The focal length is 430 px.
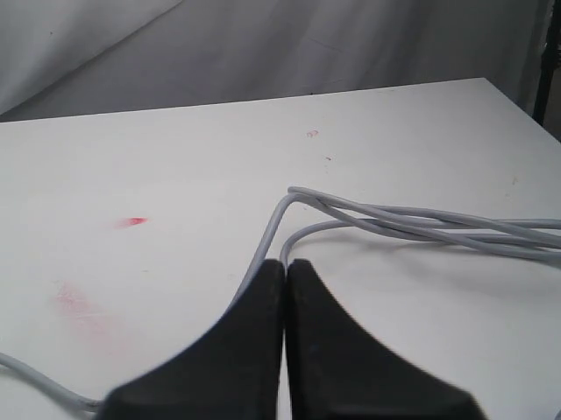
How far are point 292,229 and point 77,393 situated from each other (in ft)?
0.68

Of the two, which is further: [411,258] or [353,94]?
[353,94]

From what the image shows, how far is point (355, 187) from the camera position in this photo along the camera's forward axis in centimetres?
45.0

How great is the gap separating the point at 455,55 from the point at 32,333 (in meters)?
0.87

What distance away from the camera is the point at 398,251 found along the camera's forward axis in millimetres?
367

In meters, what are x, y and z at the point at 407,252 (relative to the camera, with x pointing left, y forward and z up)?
(-0.108, 0.366, -0.052)

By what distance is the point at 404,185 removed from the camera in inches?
17.57

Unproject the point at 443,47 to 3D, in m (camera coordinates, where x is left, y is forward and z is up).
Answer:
(-0.332, 0.884, 0.291)

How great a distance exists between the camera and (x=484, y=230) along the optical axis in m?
0.37

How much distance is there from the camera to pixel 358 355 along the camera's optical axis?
0.07m

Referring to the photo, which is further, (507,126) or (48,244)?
(507,126)

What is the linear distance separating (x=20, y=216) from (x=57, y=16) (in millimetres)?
553

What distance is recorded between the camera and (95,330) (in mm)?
328

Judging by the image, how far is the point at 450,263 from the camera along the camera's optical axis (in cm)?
35.2

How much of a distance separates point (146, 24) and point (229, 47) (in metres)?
0.17

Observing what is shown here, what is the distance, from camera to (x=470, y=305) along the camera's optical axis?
31.7 cm

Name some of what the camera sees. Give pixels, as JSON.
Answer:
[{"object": "looped cable", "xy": [394, 220]}]

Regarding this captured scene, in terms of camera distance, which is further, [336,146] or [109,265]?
[336,146]
